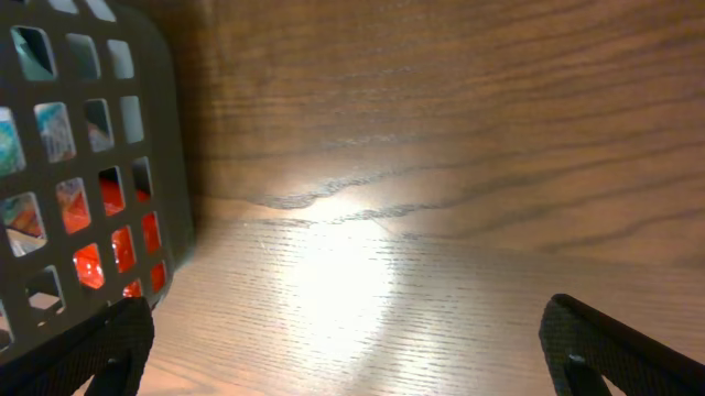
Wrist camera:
If I'm looking through this camera, how far away is the spot at pixel (x=82, y=30)? No need to be exact.
approximately 0.17 meters

Say the depth of the spot at pixel (x=382, y=376). No need to be exact.
approximately 0.27 meters

Is the camera more than 0.1 meters away from the spot at pixel (x=480, y=290)?
yes

How far does the spot at pixel (x=597, y=212) lie from the point of view of this shot? No need to be exact.
approximately 0.19 meters

How far off is the spot at pixel (x=597, y=212) from the spot at pixel (x=382, y=376)? No need to be exact.
approximately 0.19 meters

